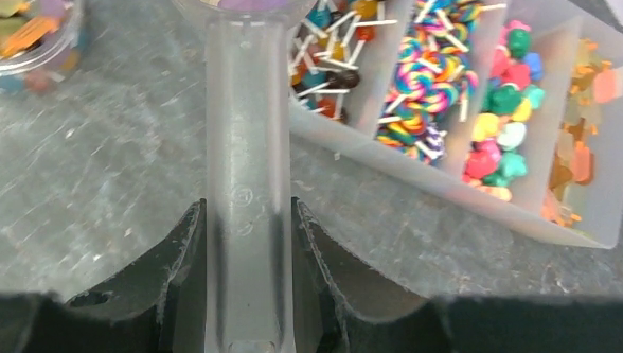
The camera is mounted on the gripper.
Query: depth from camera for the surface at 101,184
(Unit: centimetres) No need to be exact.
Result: 28 cm
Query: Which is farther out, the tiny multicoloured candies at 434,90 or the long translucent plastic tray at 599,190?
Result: the long translucent plastic tray
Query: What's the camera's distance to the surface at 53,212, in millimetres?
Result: 266 mm
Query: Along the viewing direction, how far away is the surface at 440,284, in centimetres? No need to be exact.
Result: 37 cm
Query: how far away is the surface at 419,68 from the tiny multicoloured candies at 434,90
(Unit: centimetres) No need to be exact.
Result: 2 cm
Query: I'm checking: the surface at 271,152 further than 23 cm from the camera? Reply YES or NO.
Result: NO
